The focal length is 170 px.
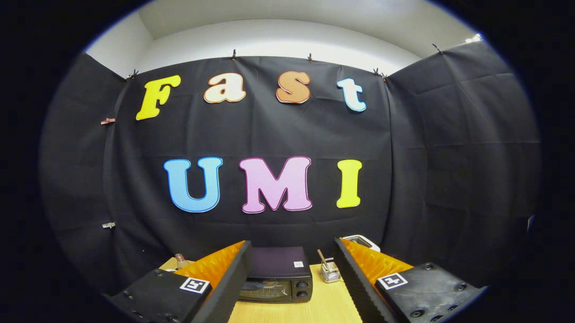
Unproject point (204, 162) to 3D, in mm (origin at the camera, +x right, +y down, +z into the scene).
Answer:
(-441, 5, 833)

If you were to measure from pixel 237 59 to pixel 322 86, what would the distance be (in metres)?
0.638

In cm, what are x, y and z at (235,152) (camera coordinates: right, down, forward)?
(-27.5, -5.4, 87.0)

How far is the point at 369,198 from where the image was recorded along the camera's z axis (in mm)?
973

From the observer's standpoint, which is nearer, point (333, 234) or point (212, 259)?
point (212, 259)

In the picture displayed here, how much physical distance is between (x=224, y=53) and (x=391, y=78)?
144.9cm

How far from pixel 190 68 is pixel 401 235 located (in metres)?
2.045

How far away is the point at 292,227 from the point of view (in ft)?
2.842

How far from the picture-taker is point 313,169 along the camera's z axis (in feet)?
3.045

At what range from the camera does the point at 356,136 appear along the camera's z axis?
101.8 cm

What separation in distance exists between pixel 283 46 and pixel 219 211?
4.771ft

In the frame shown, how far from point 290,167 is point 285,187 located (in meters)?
0.121

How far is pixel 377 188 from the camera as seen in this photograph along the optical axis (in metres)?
0.994

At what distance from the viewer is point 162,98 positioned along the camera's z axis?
82.3cm

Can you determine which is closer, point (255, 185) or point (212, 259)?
point (212, 259)

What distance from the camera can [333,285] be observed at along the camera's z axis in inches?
21.18

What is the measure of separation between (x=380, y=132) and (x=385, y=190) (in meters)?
0.465

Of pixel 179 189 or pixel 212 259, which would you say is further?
pixel 179 189

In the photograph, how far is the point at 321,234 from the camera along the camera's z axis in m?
0.888

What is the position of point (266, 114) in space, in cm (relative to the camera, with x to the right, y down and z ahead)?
(-12.1, -30.6, 92.2)

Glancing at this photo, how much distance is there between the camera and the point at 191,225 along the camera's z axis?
2.544ft
